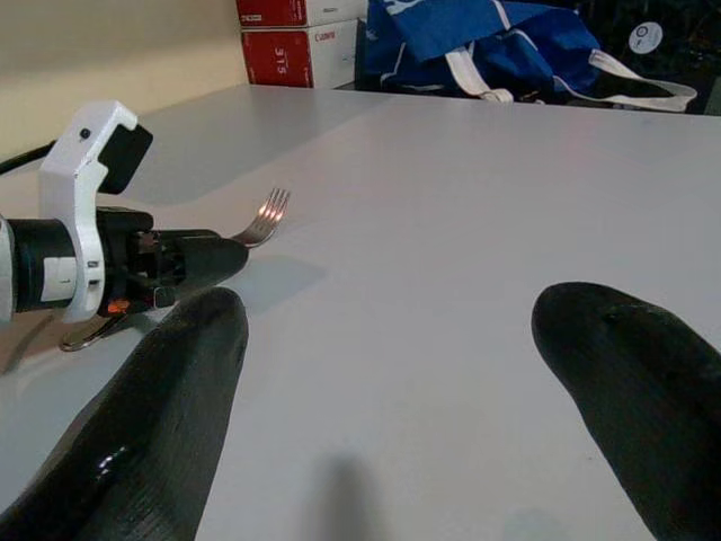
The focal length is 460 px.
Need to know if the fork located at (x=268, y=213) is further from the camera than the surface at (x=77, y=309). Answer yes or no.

Yes

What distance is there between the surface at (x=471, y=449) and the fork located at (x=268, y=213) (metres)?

0.235 metres

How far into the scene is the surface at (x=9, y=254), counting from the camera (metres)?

0.191 metres

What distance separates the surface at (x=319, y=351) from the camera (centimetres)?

23.2 centimetres

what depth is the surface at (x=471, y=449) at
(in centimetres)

17.8 centimetres

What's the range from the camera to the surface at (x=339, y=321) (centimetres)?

25.0 centimetres

